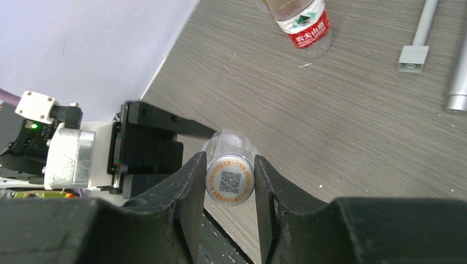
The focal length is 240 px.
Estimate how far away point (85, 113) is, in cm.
73.5
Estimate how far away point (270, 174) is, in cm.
10.6
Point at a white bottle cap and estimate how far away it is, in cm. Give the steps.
Pixel: (229, 175)
Edges: (230, 154), (230, 205)
Size in pixels = 205 - 154 = 51 px
Real size: about 2.8 cm
Distance = focal length * real size / size in pixels = 240 * 2.8 / 51 = 13.2 cm
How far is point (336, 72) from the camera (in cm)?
44.5
